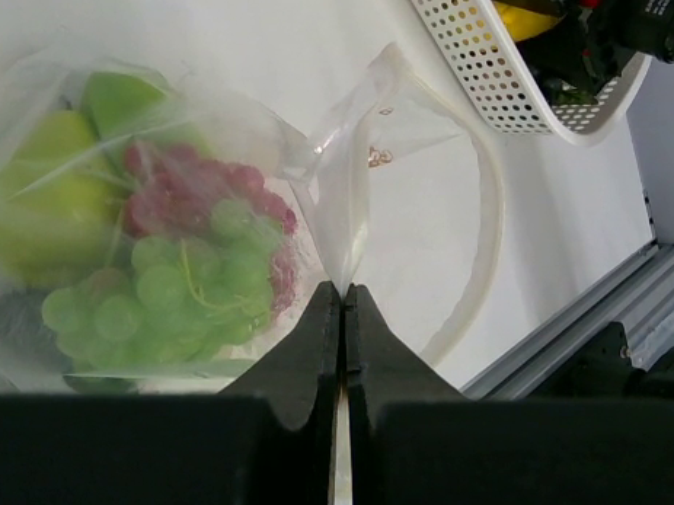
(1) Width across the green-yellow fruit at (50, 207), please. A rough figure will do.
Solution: 0.07 metres.
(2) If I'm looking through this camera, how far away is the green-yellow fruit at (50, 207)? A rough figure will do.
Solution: 0.28 metres.
